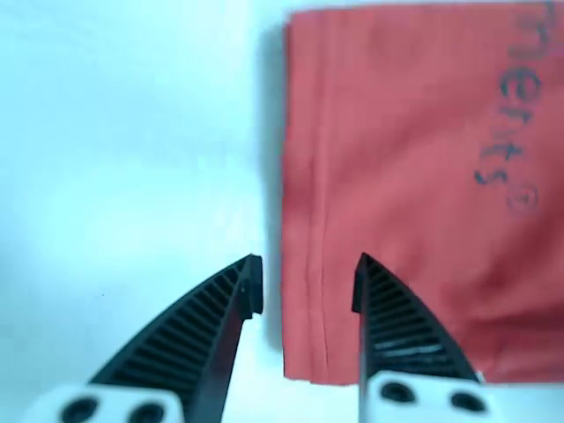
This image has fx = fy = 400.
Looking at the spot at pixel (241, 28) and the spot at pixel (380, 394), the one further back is the spot at pixel (241, 28).
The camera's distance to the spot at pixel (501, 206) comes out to 16 cm.
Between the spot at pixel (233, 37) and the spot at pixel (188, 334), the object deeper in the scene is the spot at pixel (233, 37).
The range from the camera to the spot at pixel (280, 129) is 16 cm.
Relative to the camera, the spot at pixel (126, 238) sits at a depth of 17 cm.
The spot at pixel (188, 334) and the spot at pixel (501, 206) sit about 13 cm from each other.
